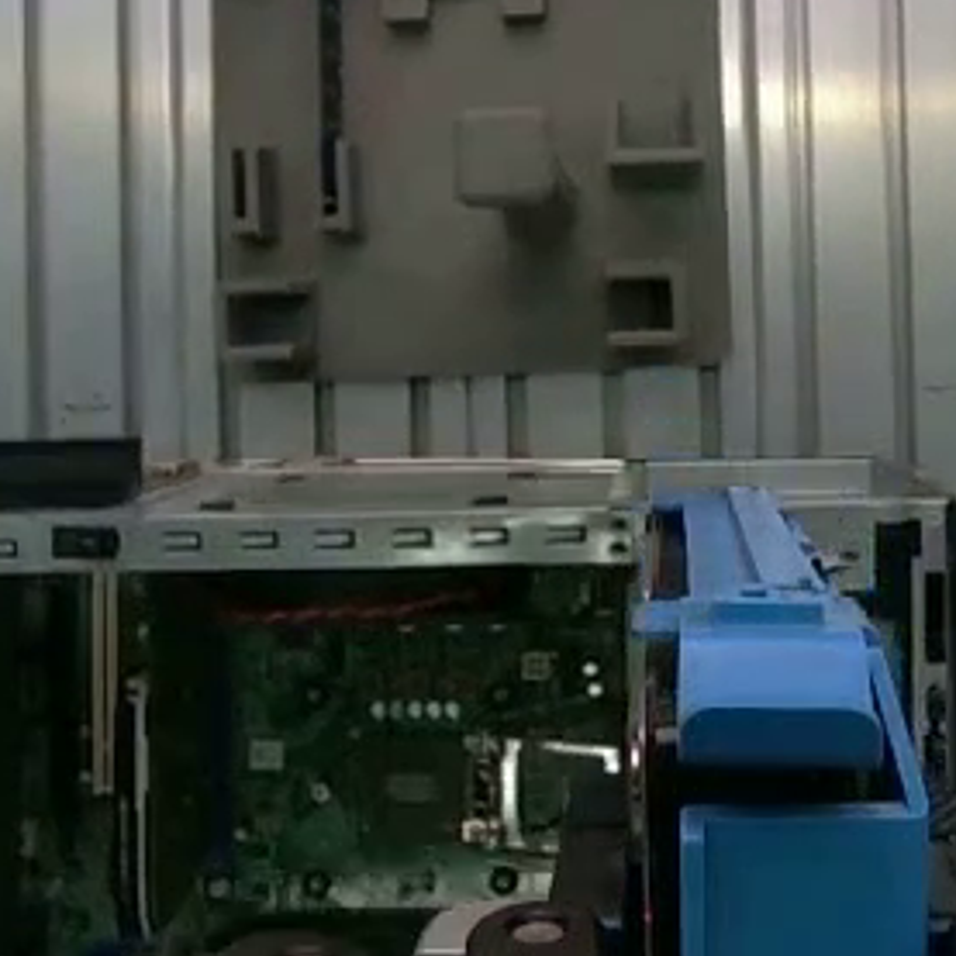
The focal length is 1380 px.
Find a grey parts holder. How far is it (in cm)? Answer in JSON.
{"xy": [471, 122], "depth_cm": 42.4}
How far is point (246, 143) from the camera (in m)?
0.56
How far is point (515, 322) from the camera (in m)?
0.56
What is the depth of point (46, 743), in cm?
54.2
